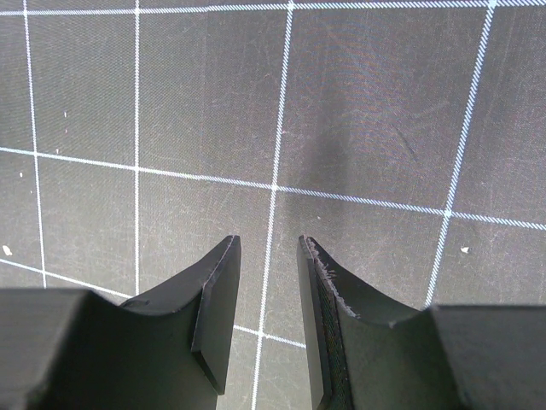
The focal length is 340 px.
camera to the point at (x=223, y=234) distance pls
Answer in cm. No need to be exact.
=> 24
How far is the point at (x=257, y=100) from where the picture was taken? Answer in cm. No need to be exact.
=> 21
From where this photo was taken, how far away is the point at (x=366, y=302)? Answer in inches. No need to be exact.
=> 3
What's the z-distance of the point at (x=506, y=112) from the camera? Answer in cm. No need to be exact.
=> 17
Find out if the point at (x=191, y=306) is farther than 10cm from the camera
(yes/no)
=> no
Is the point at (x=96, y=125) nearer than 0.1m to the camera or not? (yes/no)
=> no
